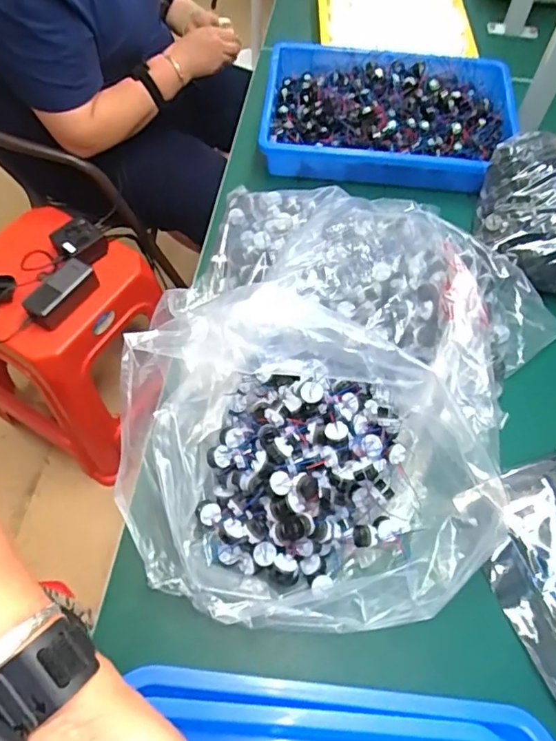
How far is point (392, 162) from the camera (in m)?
0.795
